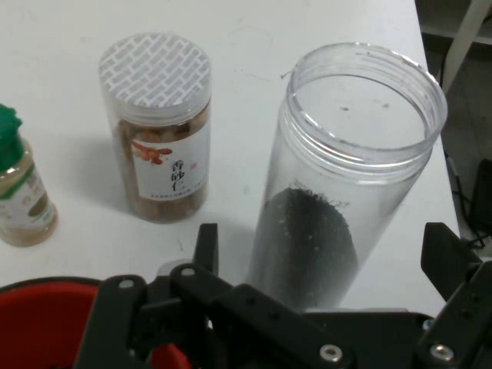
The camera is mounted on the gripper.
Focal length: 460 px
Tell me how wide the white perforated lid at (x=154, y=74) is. About 6.1 centimeters.
